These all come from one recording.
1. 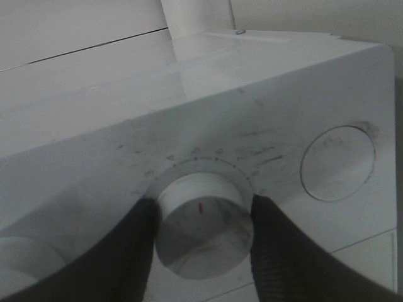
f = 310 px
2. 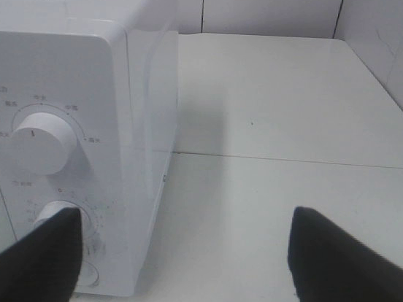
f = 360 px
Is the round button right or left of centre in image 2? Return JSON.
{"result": "left"}
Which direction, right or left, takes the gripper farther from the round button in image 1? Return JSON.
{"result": "left"}
